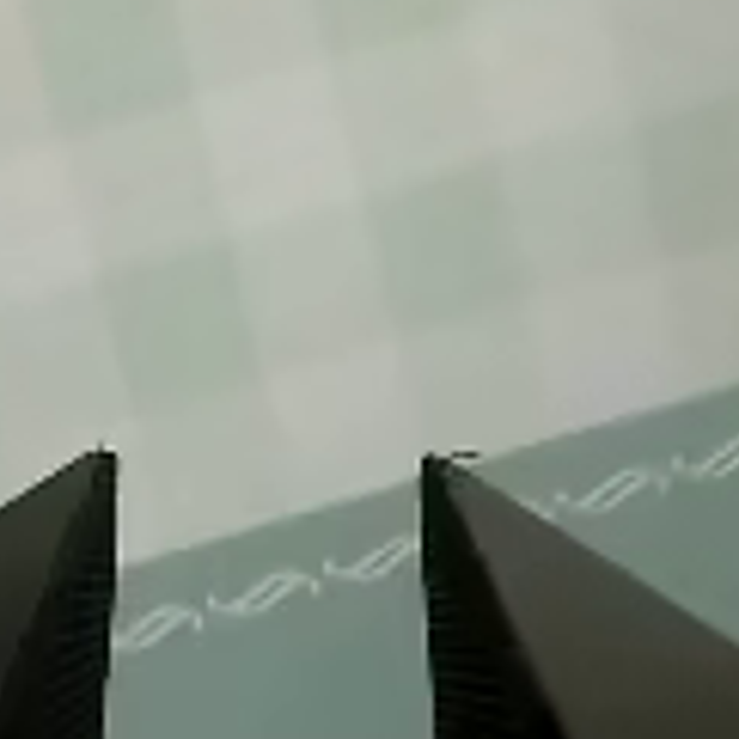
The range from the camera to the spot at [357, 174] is 416 mm.
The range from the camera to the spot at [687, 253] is 428 mm.
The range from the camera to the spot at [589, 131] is 420 mm.
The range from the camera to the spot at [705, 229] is 428 mm.
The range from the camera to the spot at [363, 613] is 431 mm.
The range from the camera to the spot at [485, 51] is 413 mm.
